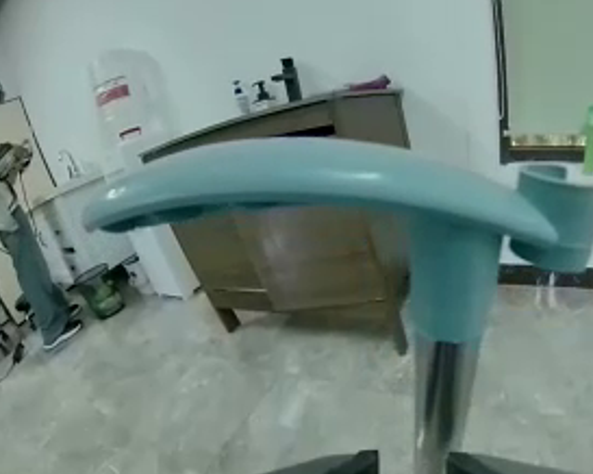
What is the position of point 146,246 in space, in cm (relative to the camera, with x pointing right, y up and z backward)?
(-84.1, -3.7, -190.5)

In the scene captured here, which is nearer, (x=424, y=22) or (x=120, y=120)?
(x=424, y=22)

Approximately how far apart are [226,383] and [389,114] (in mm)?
1053

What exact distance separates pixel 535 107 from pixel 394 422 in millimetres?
1189

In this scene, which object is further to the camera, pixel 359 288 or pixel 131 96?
pixel 131 96

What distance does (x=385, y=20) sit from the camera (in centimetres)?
103.0

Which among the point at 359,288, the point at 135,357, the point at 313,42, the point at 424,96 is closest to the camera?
the point at 359,288

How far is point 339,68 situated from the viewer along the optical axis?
1.19 meters

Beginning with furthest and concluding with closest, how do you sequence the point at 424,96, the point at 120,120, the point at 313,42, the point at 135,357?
the point at 120,120, the point at 135,357, the point at 313,42, the point at 424,96

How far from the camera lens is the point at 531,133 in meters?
1.03

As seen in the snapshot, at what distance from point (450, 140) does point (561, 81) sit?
1.551ft

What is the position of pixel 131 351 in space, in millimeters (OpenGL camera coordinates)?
(-837, -521, -1587)

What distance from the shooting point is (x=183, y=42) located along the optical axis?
1.55 meters

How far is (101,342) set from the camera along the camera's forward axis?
5.926ft

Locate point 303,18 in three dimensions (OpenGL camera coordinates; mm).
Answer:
(-18, 811, -1188)

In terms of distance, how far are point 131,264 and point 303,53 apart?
1601mm

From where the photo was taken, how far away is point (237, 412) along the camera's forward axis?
0.98 metres

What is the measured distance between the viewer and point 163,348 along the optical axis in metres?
1.50

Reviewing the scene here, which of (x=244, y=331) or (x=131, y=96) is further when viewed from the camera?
(x=131, y=96)

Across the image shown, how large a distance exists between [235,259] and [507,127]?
3.640 feet

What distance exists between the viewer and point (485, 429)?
611 mm

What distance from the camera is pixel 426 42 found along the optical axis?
3.221ft

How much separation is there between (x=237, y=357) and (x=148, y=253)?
0.97 m
